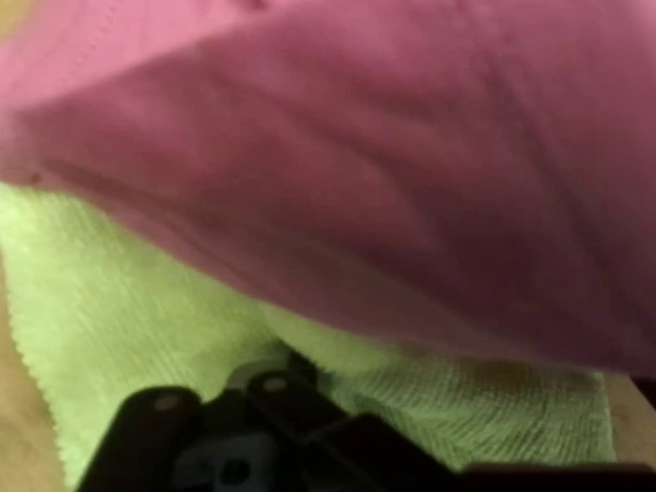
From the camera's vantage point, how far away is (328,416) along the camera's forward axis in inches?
4.12

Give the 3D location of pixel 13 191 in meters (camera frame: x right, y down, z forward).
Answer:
(-0.072, -0.013, 0.147)

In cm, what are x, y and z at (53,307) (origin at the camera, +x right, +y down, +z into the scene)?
(-6.4, 1.4, 14.9)

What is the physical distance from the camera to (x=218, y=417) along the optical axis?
11.4 cm

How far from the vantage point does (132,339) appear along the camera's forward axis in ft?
0.484

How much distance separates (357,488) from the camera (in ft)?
0.287

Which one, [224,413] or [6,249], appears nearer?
[224,413]

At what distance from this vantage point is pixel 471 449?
13.5cm

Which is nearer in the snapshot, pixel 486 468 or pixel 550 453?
pixel 486 468

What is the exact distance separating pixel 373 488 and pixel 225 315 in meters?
0.073

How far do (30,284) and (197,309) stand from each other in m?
0.039

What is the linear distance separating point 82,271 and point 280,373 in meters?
0.059

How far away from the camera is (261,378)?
121mm

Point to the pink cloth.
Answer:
(434,198)

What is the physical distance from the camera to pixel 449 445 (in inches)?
5.34

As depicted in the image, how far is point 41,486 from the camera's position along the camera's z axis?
0.540 feet

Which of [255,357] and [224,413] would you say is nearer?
[224,413]

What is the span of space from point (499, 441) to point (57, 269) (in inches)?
4.26
